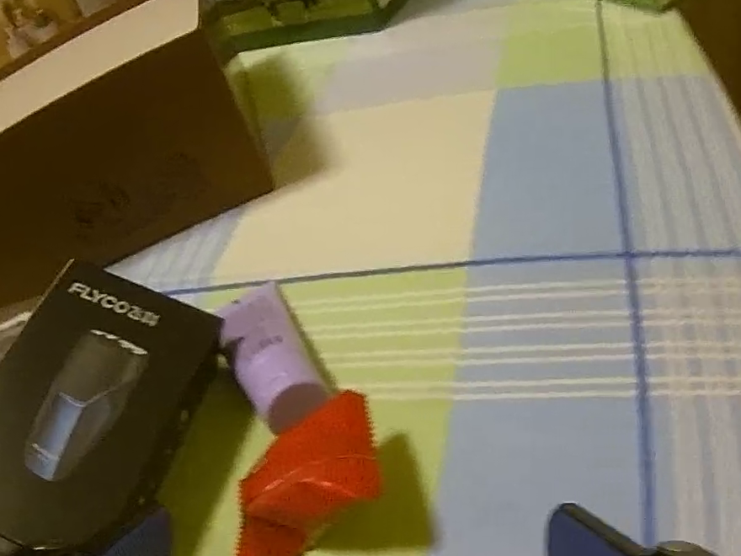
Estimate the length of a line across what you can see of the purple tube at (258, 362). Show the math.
Actual size ~ 3.3 cm
Endpoints: (233, 375), (302, 340)
Size in pixels = sqrt((302 - 233)**2 + (375 - 340)**2) = 77 px
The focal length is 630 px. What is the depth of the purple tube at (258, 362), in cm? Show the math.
Depth = focal length * actual size / size in pixels = 630 * 3.3 / 77 = 27.0 cm
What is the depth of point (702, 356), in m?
0.22
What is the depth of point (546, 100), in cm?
36.4
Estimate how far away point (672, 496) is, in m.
0.19
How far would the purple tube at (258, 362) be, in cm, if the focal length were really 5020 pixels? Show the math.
Depth = focal length * actual size / size in pixels = 5020 * 3.3 / 77 = 215.1 cm
